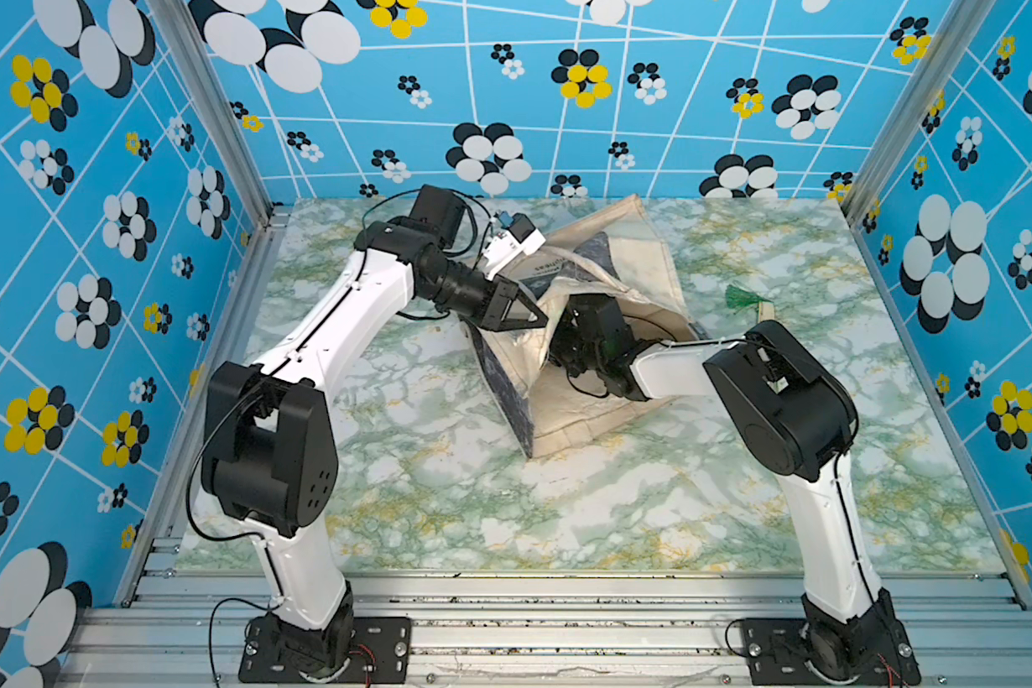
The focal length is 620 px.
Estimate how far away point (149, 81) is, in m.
0.91
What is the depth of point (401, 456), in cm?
91.2
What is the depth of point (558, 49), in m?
1.01
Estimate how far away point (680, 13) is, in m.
0.97
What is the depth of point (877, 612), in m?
0.64
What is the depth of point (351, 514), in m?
0.86
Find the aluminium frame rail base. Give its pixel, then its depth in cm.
(494, 657), 76.3 cm
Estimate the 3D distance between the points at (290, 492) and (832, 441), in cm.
49.3
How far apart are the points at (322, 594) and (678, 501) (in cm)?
49.0
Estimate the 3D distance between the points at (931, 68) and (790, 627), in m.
0.86
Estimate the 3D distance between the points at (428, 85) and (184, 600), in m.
0.84
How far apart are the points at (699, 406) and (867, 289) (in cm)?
41.8
